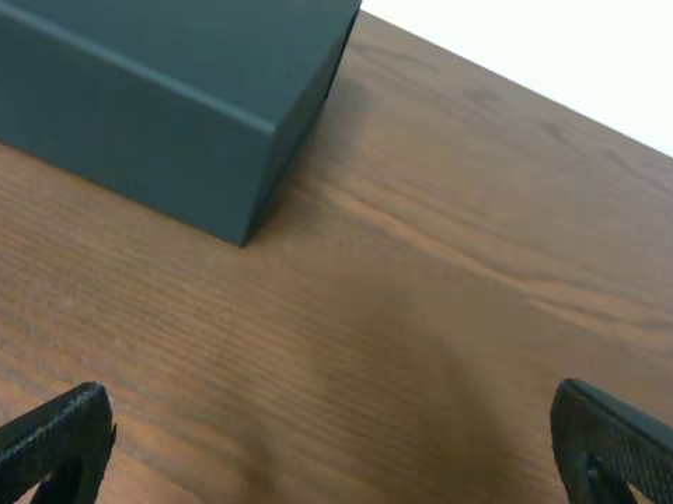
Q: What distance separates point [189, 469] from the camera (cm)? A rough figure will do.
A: 17cm
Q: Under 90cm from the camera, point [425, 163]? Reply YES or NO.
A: YES
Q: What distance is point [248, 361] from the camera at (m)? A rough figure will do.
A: 0.21m
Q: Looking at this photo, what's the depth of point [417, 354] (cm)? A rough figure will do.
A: 24cm
